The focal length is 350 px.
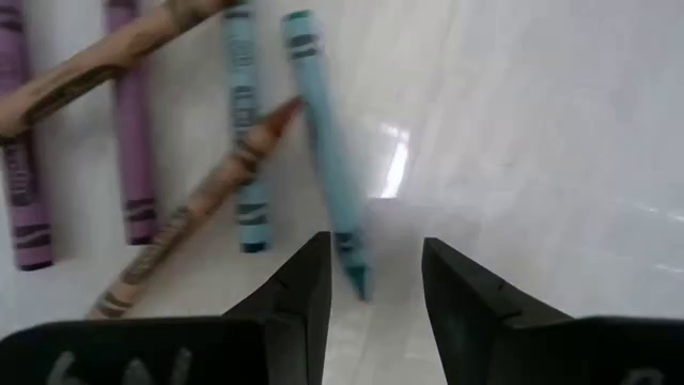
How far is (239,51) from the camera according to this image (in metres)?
0.108

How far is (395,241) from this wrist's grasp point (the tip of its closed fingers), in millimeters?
14

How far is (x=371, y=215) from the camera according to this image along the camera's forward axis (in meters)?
0.119

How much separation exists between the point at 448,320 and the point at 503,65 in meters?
0.097

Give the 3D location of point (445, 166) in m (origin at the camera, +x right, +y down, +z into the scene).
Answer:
(0.035, -0.010, 0.124)

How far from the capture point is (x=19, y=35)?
3.94 inches

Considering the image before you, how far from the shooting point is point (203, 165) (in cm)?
11.3

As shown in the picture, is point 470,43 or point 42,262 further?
point 470,43

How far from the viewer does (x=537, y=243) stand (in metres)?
0.129

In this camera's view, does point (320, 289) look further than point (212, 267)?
No

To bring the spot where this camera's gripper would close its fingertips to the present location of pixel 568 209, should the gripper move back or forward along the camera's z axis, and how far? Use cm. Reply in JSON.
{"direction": "forward", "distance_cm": 2.2}

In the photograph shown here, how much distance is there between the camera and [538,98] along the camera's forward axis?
12.9 cm

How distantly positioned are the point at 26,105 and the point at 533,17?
0.548 ft

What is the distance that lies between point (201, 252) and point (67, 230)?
42mm

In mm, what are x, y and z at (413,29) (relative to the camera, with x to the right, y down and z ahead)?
(23, -59, 122)

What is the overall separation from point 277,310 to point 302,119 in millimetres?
72

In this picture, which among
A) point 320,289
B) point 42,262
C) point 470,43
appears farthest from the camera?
point 470,43

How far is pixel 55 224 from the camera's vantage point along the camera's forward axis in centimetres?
10.7

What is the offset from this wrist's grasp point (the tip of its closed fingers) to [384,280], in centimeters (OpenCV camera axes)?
(0.2, 1.2, 1.2)

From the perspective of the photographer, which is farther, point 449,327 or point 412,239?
point 412,239

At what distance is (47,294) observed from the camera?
108 millimetres

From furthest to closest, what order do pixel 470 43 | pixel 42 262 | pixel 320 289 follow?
pixel 470 43
pixel 42 262
pixel 320 289

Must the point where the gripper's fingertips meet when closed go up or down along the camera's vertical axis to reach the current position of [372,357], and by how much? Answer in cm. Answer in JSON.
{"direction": "down", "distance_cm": 4.0}

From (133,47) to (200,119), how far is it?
0.027 meters

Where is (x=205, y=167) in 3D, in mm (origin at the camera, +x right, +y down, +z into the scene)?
(-47, -9, 113)

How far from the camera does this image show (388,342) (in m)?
0.122
